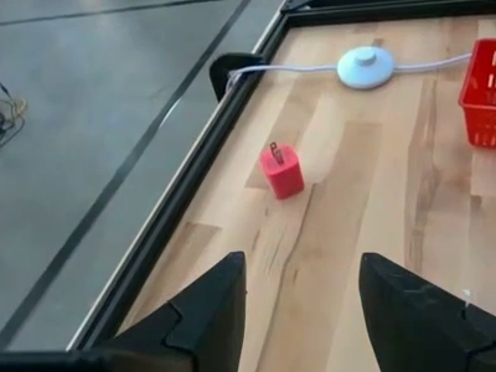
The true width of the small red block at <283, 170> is 4 cm.
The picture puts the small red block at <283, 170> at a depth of 38 cm.
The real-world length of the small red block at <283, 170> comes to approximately 5 cm.
